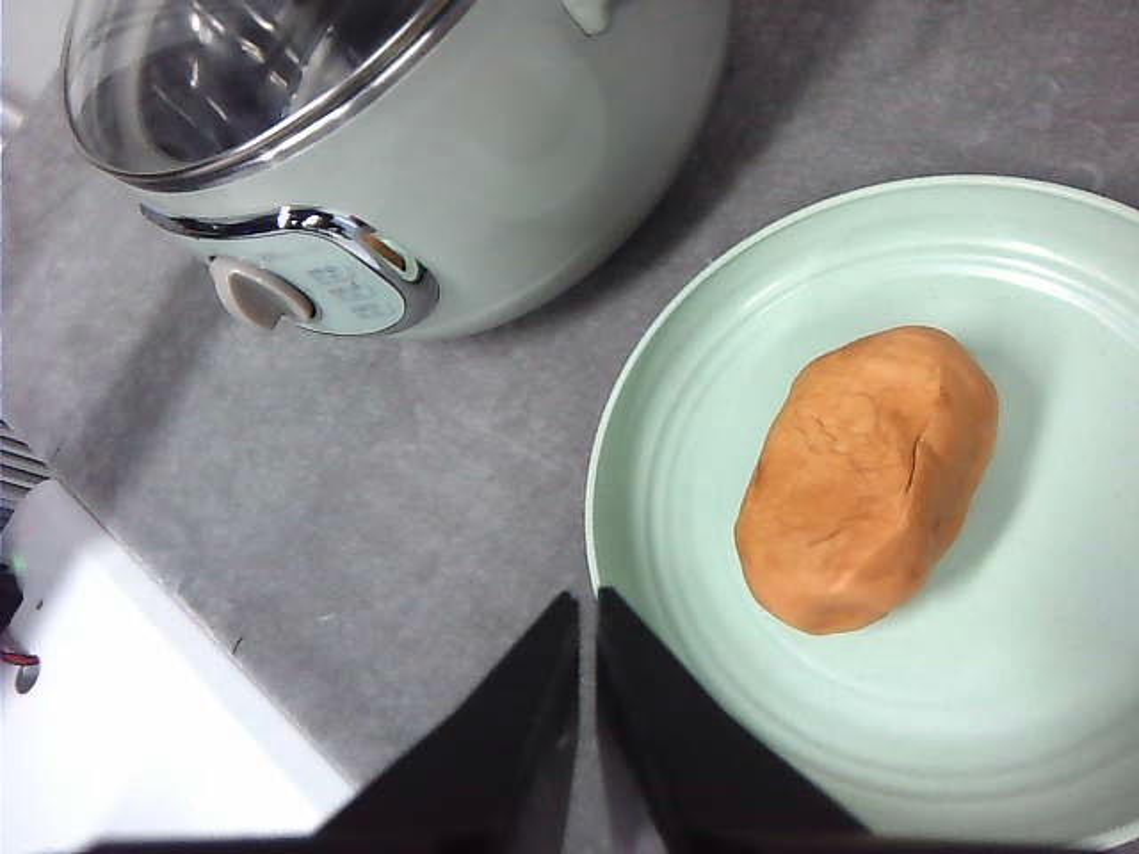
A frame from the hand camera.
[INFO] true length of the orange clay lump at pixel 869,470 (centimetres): 8.8
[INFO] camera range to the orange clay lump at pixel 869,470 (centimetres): 20.6
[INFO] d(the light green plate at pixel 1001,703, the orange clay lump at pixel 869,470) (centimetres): 7.7
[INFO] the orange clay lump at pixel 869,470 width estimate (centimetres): 5.8
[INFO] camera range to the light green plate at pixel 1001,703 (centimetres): 22.0
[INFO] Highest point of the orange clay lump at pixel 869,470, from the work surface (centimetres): 5.7
